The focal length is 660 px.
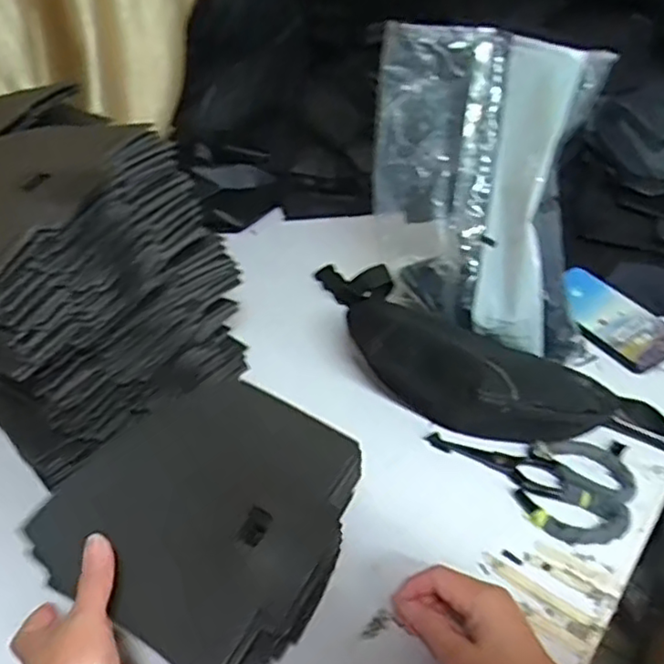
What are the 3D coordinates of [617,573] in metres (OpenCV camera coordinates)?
(0.234, 0.198, 0.544)

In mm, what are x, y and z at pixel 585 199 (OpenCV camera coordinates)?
(342, -180, 898)

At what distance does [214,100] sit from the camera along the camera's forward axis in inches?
42.66

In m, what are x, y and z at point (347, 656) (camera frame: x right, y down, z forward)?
(0.012, 0.257, 0.527)

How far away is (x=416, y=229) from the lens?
728 mm

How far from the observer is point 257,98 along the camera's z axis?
1.063 meters

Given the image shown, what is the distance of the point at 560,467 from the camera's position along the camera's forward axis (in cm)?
61.3

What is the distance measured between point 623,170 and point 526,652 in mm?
692

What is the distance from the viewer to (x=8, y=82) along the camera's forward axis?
2.597 ft

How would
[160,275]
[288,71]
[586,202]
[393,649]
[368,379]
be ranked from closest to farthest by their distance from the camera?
[393,649], [160,275], [368,379], [586,202], [288,71]

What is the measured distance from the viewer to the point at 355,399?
0.708 meters

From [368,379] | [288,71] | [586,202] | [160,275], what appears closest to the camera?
[160,275]

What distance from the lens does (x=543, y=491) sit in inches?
23.73

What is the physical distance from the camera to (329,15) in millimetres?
1075

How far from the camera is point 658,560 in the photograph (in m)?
0.733

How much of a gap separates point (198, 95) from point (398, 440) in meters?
0.715

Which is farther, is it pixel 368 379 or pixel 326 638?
pixel 368 379

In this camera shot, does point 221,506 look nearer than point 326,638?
No

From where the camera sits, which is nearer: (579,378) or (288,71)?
(579,378)

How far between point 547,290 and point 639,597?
25.06 inches

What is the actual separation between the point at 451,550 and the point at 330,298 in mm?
361

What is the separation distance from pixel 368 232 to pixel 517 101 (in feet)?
0.872

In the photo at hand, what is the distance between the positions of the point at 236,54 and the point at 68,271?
26.77 inches
